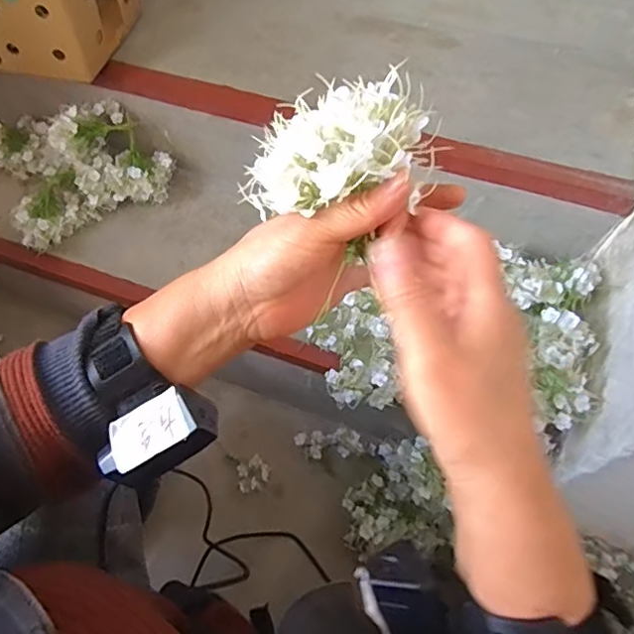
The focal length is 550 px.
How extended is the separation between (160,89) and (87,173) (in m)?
0.17

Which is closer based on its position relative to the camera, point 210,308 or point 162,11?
point 210,308

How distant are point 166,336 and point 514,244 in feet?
2.03

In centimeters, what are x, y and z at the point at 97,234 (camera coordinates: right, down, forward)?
(-36.3, -13.5, 85.1)

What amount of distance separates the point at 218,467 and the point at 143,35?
70.0cm

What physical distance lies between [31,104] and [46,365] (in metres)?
0.85

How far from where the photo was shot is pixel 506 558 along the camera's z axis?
266 mm

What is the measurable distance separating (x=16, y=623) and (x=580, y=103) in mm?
862

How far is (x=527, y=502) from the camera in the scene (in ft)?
0.87

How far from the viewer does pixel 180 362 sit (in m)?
0.32

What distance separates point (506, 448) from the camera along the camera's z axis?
10.28 inches

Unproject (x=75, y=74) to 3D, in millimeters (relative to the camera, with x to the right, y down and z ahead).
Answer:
(-357, -358, 746)

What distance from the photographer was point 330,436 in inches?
35.13

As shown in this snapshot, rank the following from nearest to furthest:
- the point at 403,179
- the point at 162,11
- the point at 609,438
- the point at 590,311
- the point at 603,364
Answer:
the point at 403,179
the point at 609,438
the point at 603,364
the point at 590,311
the point at 162,11

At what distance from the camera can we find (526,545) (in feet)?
0.86

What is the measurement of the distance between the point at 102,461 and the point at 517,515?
209 mm

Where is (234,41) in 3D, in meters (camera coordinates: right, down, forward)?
(-0.137, -0.443, 0.851)

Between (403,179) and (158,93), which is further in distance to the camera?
(158,93)

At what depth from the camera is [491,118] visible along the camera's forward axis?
2.583ft

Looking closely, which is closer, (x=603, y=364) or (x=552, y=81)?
(x=603, y=364)

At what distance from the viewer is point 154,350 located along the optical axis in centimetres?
31.0

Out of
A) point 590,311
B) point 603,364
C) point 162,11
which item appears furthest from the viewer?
point 162,11

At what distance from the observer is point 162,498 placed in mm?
818
